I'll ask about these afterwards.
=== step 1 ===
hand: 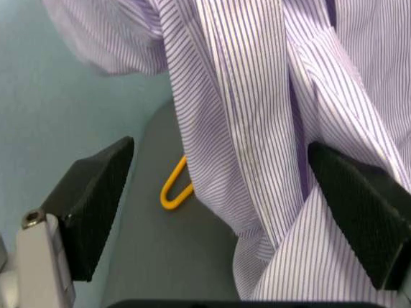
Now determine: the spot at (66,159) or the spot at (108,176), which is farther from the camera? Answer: spot at (66,159)
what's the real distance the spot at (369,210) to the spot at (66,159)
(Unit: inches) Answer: 18.8
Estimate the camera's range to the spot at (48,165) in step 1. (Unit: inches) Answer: 15.9
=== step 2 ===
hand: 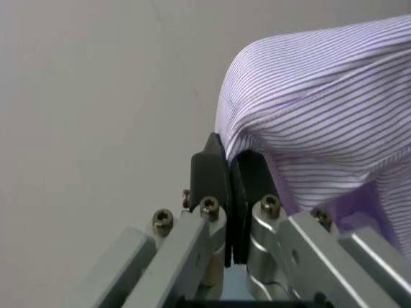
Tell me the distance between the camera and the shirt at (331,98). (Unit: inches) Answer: 4.2
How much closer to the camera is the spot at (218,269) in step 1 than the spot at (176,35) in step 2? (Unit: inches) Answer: 11.1
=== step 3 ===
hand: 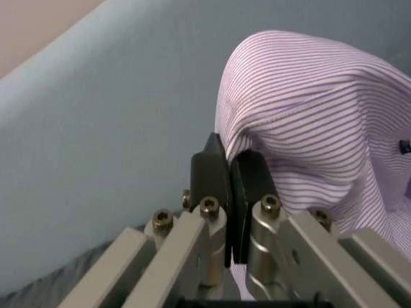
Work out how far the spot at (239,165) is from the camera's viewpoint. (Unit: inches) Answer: 4.5
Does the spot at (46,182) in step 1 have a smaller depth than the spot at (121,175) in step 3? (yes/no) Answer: yes
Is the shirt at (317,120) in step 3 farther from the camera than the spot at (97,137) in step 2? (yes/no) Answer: no
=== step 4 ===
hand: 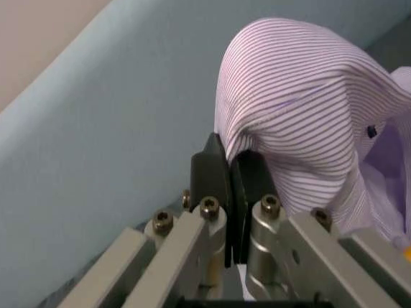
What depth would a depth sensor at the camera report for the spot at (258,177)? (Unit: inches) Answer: 4.2
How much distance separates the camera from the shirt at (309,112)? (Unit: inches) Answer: 4.2
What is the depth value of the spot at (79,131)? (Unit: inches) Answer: 20.5
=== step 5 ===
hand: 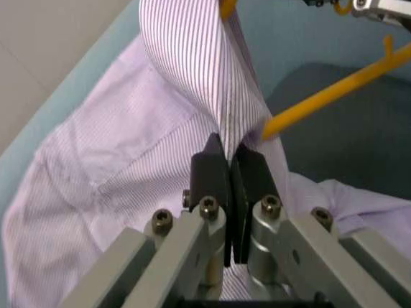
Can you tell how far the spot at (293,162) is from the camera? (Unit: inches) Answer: 21.1
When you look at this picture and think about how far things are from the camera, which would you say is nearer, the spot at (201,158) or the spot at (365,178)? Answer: spot at (201,158)
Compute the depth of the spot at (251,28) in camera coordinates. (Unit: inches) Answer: 24.2
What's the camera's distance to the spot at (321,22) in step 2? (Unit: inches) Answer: 27.3
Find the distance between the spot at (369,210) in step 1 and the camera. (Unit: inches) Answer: 3.4
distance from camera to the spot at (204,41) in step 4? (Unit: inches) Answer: 19.2
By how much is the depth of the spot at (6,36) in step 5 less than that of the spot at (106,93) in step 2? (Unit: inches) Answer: 6.2
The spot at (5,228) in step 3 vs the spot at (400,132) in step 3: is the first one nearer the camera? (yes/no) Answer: no
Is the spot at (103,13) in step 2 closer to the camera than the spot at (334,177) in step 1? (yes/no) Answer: no
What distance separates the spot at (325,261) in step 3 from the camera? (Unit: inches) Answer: 2.6
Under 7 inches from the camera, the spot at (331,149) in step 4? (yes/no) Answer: yes
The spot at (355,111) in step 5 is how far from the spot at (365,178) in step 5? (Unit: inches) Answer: 5.3
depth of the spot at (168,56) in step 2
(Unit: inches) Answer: 24.8
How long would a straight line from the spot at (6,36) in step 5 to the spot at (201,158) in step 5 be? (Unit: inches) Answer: 22.1
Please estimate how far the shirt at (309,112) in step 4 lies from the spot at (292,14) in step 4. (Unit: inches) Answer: 18.4
